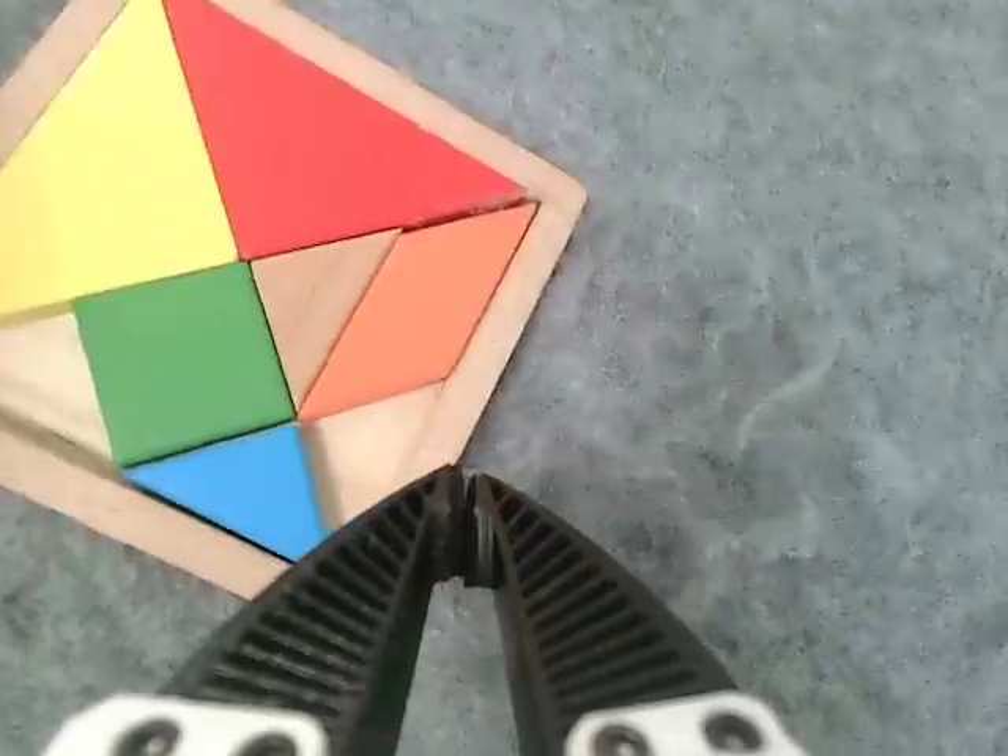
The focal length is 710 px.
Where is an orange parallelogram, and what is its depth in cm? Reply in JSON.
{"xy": [427, 307], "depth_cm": 16.2}
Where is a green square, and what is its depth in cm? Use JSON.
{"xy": [181, 355], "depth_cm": 14.9}
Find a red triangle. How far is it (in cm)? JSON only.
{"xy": [317, 142], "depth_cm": 16.2}
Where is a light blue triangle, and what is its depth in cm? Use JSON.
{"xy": [244, 490], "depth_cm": 14.9}
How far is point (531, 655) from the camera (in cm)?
8.7
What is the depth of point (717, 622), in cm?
17.7
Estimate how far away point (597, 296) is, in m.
0.18
